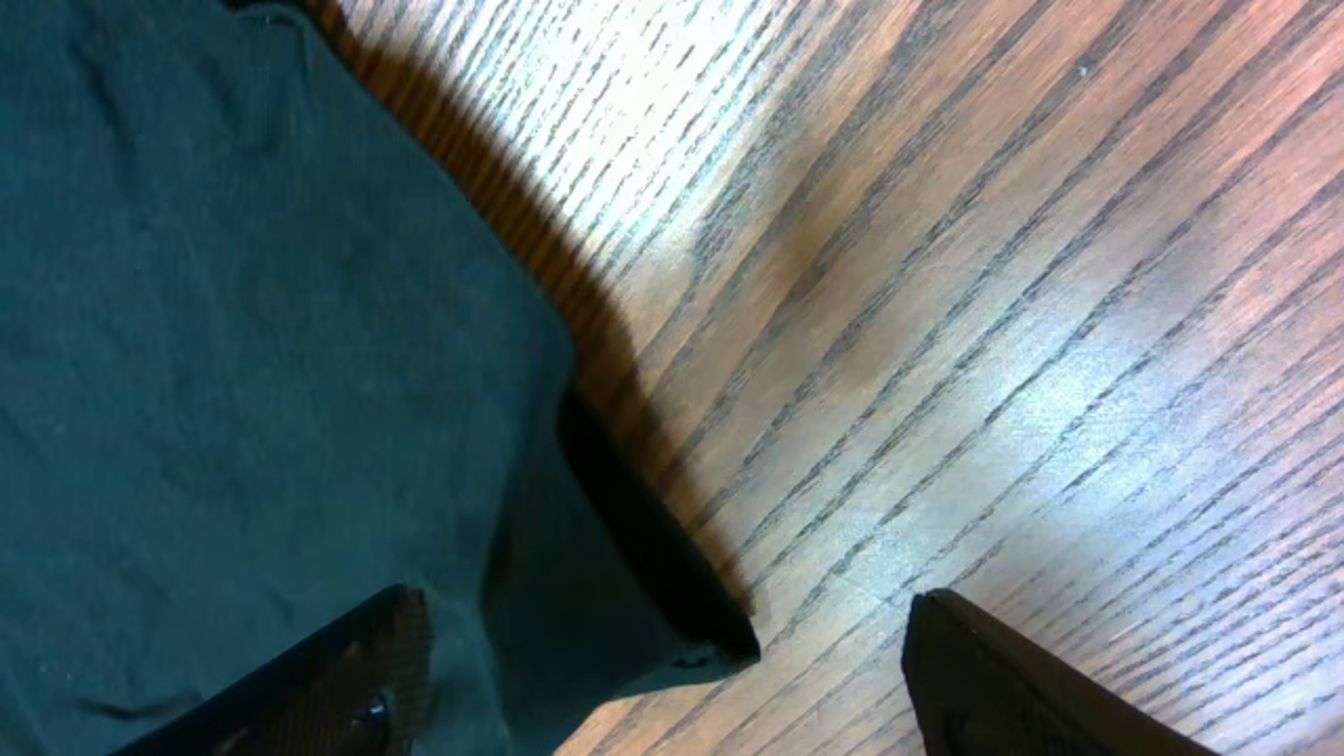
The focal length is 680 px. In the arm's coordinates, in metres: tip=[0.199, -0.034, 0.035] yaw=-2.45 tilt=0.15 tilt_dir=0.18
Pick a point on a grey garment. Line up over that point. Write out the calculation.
Grey garment: at (286, 358)
Spot straight below the gripper: (696, 467)
Error right in the image ≈ -0.086 m
Error up in the image ≈ 0.020 m
Image right, in the arm's axes = (cos(yaw), sin(yaw)) = (cos(-2.45), sin(-2.45)) = (-0.770, -0.638)
Image up, in the arm's axes = (-sin(yaw), cos(yaw)) = (0.638, -0.770)
Move = error right * image right + error up * image up = -0.086 * (-0.770, -0.638) + 0.020 * (0.638, -0.770) = (0.079, 0.039) m
Target = tip + move = (0.199, -0.034) + (0.079, 0.039) = (0.278, 0.005) m
Distance to move = sqrt(0.079^2 + 0.039^2) = 0.088 m
Lined up before the move (within 0.02 m)? 0.088 >= 0.02, so no
